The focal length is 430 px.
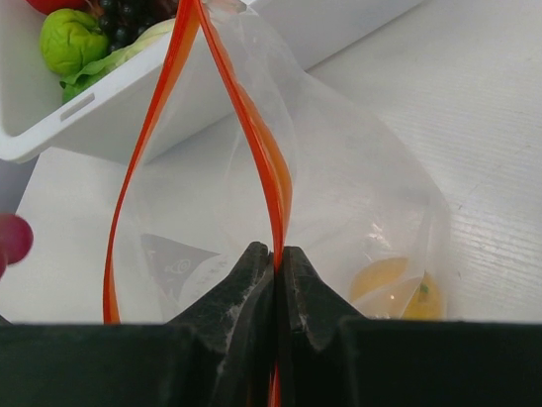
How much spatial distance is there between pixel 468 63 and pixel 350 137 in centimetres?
11.3

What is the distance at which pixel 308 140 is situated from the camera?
1.309 ft

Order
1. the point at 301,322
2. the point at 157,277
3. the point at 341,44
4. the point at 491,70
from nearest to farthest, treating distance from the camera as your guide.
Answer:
1. the point at 301,322
2. the point at 491,70
3. the point at 341,44
4. the point at 157,277

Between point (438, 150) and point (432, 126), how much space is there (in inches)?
0.85

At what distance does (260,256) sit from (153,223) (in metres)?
0.363

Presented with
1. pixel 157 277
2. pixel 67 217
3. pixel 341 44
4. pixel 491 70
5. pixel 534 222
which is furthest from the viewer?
pixel 67 217

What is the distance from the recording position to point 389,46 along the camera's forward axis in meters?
0.380

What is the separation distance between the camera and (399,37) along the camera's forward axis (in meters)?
0.378

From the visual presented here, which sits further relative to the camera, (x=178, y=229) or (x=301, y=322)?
(x=178, y=229)

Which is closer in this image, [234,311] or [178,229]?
[234,311]

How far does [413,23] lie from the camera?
1.227ft

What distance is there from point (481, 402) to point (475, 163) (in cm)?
33.2

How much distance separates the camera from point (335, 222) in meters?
0.377

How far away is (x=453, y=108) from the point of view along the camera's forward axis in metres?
0.343

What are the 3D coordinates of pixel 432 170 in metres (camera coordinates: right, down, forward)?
(0.131, -0.026, 0.341)

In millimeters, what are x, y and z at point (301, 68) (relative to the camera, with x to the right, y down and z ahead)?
(29, -125, 396)

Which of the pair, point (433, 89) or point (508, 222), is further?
point (433, 89)

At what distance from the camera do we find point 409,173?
349 mm

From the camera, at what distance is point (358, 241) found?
0.367 m

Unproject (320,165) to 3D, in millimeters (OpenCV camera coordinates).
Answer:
(46, -34, 390)

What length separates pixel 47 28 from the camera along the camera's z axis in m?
0.432

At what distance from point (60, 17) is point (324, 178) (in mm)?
310

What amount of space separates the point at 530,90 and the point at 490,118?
0.035 meters
